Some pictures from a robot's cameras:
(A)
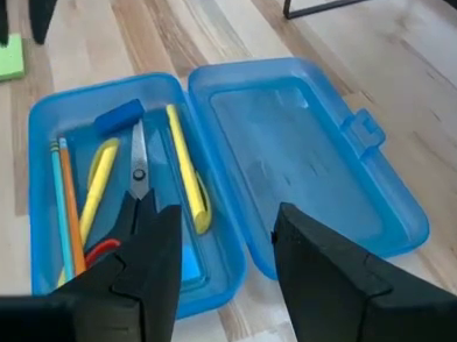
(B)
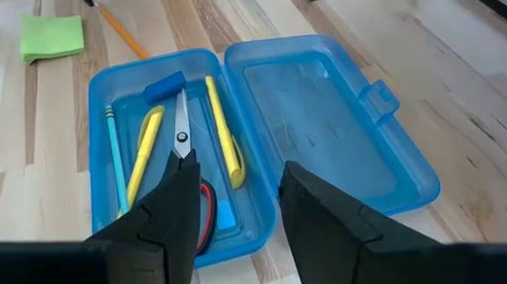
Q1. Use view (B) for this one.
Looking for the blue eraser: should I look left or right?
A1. Left

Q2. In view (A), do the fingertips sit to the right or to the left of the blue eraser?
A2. Right

